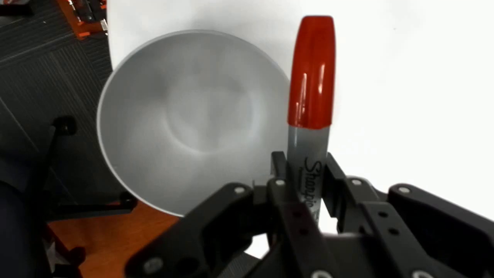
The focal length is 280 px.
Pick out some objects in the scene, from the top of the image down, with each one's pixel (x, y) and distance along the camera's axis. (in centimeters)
gray bowl: [185, 116], 29.6 cm
black office chair: [29, 248], 71.0 cm

